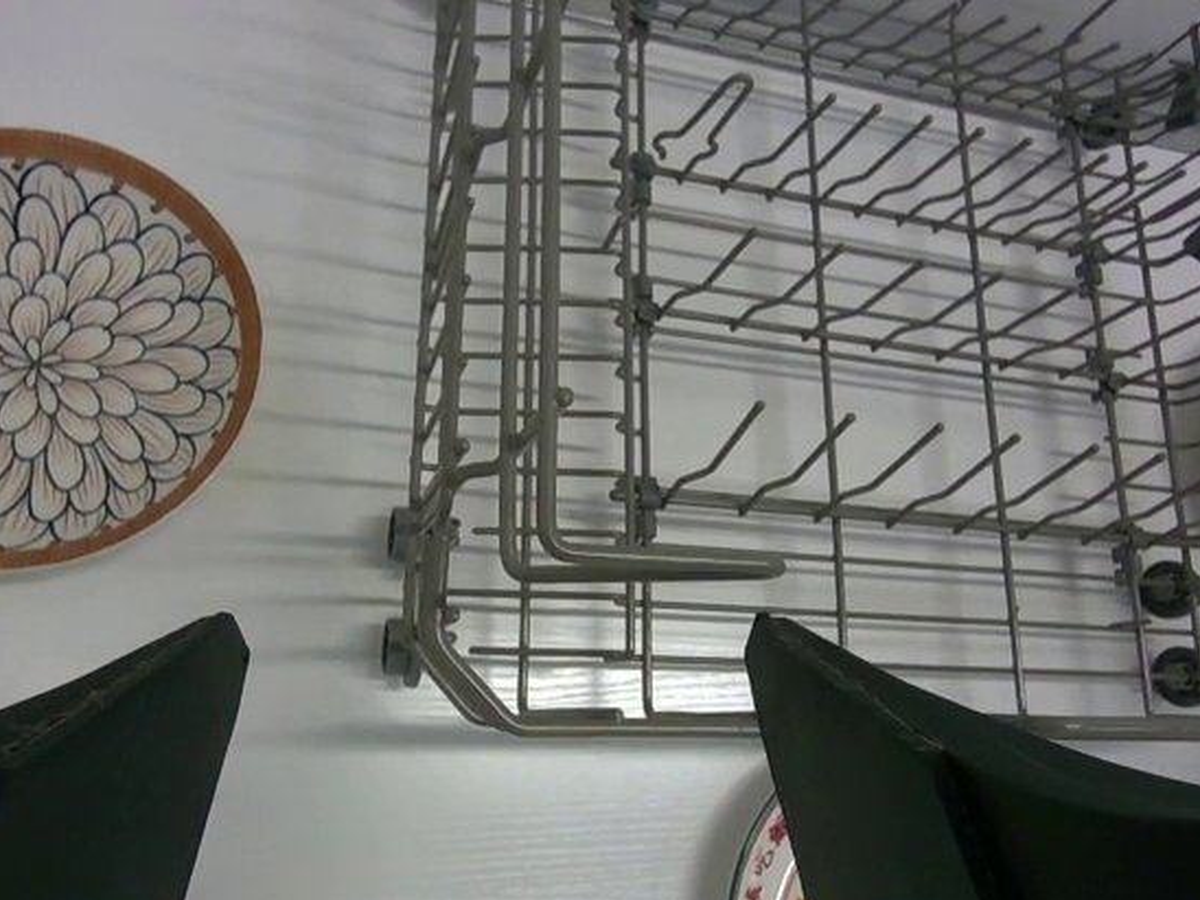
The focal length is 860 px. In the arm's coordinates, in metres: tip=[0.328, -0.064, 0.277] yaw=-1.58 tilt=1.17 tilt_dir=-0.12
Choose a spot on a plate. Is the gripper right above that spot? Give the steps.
Plate: pixel (42, 327)
Going straight down, the gripper lands at: (363, 727)
Offset right in the image ≈ -0.157 m
Offset up in the image ≈ 0.177 m
Image right, in the arm's axes = (cos(yaw), sin(yaw)) = (cos(-1.58), sin(-1.58)) = (-0.009, -1.000)
Image up, in the arm's axes = (-sin(yaw), cos(yaw)) = (1.000, -0.009)
Move = offset right * image right + offset up * image up = -0.157 * (-0.009, -1.000) + 0.177 * (1.000, -0.009) = (0.178, 0.155) m
Goal = tip + move = (0.328, -0.064) + (0.178, 0.155) = (0.506, 0.091) m
Distance to move = sqrt(0.178^2 + 0.155^2) = 0.236 m
Lined up (within 0.02 m)? 0.236 >= 0.02, so no
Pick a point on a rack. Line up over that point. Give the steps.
Rack: pixel (820, 301)
Going straight down, the gripper lands at: (363, 727)
Offset right in the image ≈ 0.247 m
Offset up in the image ≈ 0.240 m
Image right, in the arm's axes = (cos(yaw), sin(yaw)) = (cos(-1.58), sin(-1.58)) = (-0.009, -1.000)
Image up, in the arm's axes = (-sin(yaw), cos(yaw)) = (1.000, -0.009)
Move = offset right * image right + offset up * image up = 0.247 * (-0.009, -1.000) + 0.240 * (1.000, -0.009) = (0.238, -0.249) m
Goal = tip + move = (0.328, -0.064) + (0.238, -0.249) = (0.566, -0.313) m
Distance to move = sqrt(0.238^2 + (-0.249)^2) = 0.344 m
Lined up to begin with (within 0.02 m)? 0.344 >= 0.02, so no
